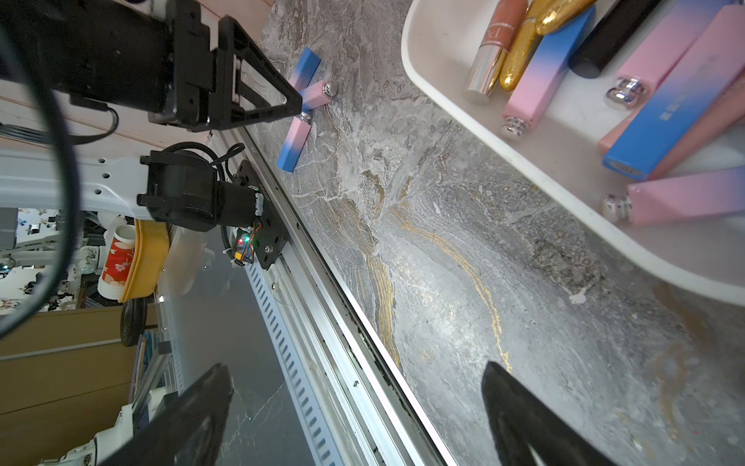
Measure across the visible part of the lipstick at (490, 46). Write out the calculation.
True size ≈ 2.1 cm
Opposite edges: (481, 43), (507, 54)
Size in the image = √((507 - 481)² + (54 - 43)²) = 28 px
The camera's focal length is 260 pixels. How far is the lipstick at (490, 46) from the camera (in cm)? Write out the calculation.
Distance = focal length × true size / size in the image = 260 × 2.1 / 28 = 19.5 cm
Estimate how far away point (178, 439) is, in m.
0.068
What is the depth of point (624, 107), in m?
0.154
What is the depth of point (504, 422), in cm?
8.3
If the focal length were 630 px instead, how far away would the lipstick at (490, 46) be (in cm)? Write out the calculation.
Distance = focal length × true size / size in the image = 630 × 2.1 / 28 = 47.2 cm
